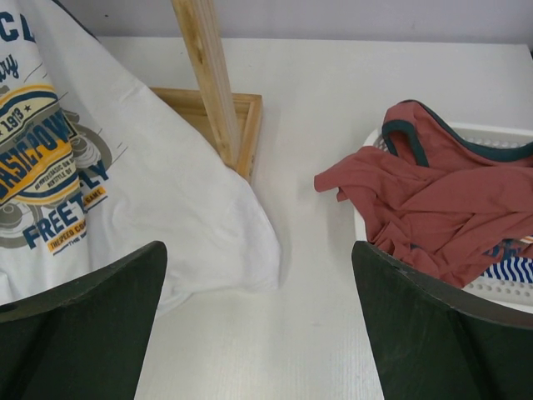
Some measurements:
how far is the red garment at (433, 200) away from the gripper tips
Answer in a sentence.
That's about 36.3cm.
